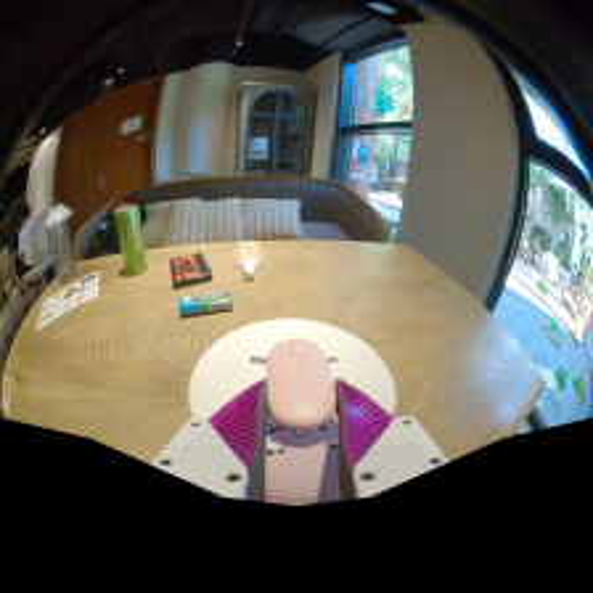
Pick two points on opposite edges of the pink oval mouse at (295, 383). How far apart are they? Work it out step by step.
Real span ≈ 4.0 cm
Opposite edges: (268, 383), (332, 383)
Apparent span = 332 - 268 = 64 px
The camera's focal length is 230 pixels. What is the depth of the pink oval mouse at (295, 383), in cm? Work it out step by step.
Depth = focal length · real span / apparent span = 230 · 4.0 / 64 = 14.4 cm
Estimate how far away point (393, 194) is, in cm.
157.5
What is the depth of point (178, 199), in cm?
130.4
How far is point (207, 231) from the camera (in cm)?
110.9
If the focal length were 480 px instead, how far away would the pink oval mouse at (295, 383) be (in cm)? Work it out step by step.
Depth = focal length · real span / apparent span = 480 · 4.0 / 64 = 30.0 cm
